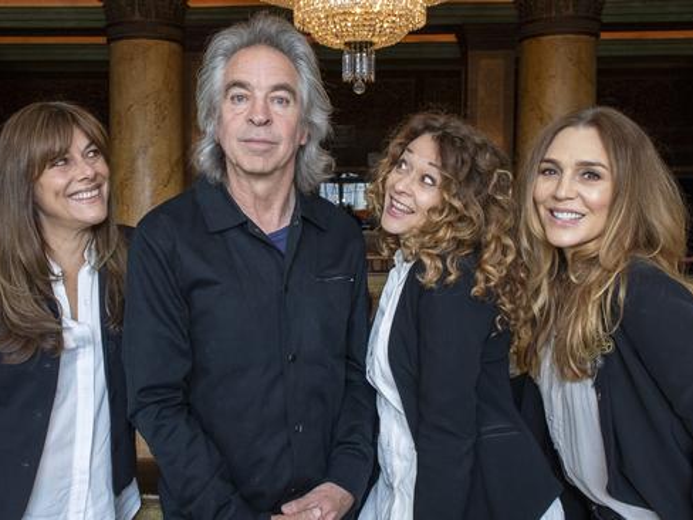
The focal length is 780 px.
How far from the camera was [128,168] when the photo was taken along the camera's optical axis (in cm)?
761

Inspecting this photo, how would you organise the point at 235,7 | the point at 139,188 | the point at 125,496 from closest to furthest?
the point at 125,496 → the point at 139,188 → the point at 235,7

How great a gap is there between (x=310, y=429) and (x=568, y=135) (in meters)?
0.91

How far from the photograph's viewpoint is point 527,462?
1.81 meters

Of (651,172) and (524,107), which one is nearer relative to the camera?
(651,172)

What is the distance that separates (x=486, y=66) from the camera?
37.8 feet

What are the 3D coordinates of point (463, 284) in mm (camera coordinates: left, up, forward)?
(-265, -56, 1772)

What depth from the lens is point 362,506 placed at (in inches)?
81.1

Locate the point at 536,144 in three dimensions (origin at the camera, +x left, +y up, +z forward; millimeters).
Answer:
(-462, 282, 1913)

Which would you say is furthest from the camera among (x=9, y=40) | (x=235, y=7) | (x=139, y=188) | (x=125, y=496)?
(x=9, y=40)

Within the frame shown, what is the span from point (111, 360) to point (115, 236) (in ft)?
1.07

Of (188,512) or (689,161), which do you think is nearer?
(188,512)

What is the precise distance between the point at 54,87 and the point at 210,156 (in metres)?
13.0

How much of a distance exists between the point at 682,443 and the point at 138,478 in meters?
1.46

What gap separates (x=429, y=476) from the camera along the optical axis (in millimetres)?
1762

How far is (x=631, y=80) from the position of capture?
45.0 feet

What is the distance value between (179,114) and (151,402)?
6422mm

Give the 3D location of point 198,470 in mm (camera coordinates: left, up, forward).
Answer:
(318, -451, 1669)

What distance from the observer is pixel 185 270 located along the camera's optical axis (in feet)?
5.72

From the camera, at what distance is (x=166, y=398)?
170 cm

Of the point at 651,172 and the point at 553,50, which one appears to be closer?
the point at 651,172

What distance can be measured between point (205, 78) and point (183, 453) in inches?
34.7

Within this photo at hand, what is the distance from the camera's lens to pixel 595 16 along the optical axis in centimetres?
774
